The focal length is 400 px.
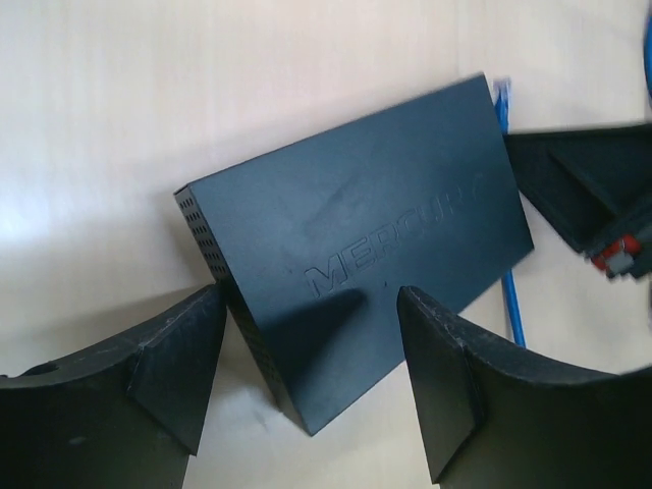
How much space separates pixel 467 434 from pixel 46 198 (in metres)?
0.14

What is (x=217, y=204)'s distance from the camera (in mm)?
126

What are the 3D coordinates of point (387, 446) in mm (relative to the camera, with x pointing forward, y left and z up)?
(196, -29, -97)

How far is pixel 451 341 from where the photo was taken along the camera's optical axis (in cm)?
9.2

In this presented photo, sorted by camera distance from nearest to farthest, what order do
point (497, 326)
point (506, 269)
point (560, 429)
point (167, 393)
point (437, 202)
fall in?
point (560, 429) → point (167, 393) → point (437, 202) → point (506, 269) → point (497, 326)

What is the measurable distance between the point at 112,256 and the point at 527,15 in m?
0.28

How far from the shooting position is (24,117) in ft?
0.40

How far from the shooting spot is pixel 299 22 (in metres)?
0.17

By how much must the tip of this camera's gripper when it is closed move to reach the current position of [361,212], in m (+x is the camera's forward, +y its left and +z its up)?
(0.004, -0.018, 0.031)

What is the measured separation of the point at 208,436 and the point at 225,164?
0.10m

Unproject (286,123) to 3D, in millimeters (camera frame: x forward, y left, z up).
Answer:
(167, 18, 53)

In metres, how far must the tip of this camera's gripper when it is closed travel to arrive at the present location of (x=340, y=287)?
0.01

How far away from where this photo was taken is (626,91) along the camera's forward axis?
13.05 inches

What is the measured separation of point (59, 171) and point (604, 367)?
1.227 feet

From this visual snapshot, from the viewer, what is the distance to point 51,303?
124 mm

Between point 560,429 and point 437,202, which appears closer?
point 560,429

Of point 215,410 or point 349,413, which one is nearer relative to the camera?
point 215,410

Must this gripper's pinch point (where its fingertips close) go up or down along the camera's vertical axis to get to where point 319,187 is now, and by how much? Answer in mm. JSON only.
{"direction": "up", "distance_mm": 39}

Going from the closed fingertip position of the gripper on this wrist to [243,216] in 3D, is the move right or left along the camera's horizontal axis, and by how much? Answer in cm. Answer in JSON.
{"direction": "left", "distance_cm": 2.2}

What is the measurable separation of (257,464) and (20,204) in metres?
0.13

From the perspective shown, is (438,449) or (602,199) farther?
(602,199)

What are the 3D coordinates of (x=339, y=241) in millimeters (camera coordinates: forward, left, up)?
(148, -4, 3)

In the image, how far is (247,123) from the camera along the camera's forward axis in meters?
0.16

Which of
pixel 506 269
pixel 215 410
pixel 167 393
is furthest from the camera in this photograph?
pixel 506 269

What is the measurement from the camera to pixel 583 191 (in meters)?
0.19

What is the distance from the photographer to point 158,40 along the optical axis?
0.14 meters

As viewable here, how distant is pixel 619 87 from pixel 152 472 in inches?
16.18
